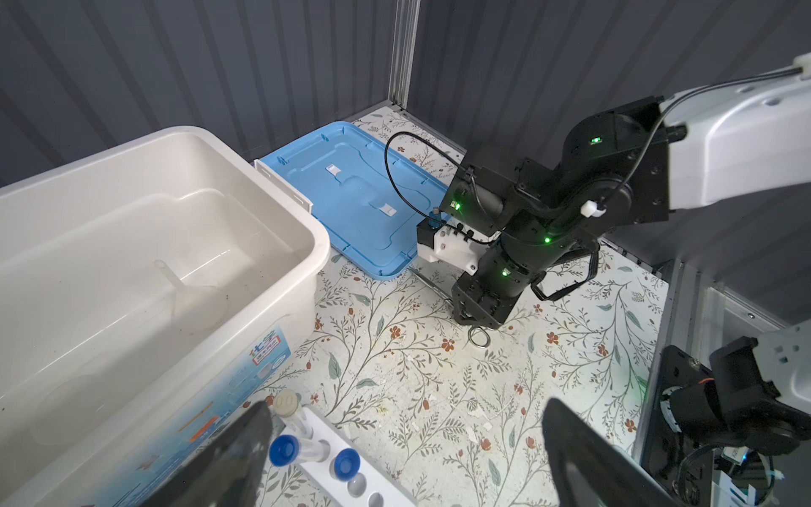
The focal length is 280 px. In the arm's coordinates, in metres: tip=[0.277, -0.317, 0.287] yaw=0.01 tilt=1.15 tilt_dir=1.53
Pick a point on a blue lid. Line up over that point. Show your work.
Blue lid: at (283, 453)
Where the gripper would land: (374, 470)
Error right in the picture ≈ -0.060 m
Error up in the picture ≈ 0.001 m
Picture right, in the arm's axes = (cos(yaw), sin(yaw)) = (cos(0.01), sin(0.01)) = (1.000, 0.010)
Picture up, in the arm's axes = (-sin(yaw), cos(yaw)) = (-0.010, 1.000)
Move = error right * picture right + error up * picture up = -0.060 * (1.000, 0.010) + 0.001 * (-0.010, 1.000) = (-0.060, 0.000) m
Goal = tip + move = (0.277, -0.317) + (-0.060, 0.000) = (0.217, -0.317) m
Length of the move = sqrt((-0.060)^2 + 0.000^2) = 0.060 m
Already lined up (within 0.02 m)? 0.060 >= 0.02, so no
